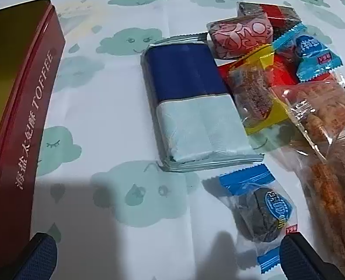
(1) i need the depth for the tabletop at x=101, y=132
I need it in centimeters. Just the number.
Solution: 18.9
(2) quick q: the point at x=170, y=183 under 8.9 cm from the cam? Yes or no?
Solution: no
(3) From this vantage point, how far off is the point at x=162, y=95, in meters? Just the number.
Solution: 0.186
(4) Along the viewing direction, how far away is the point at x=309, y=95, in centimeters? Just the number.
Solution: 16.4
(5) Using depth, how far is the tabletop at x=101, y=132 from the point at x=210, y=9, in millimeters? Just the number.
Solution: 190
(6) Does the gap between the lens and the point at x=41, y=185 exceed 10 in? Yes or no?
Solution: no
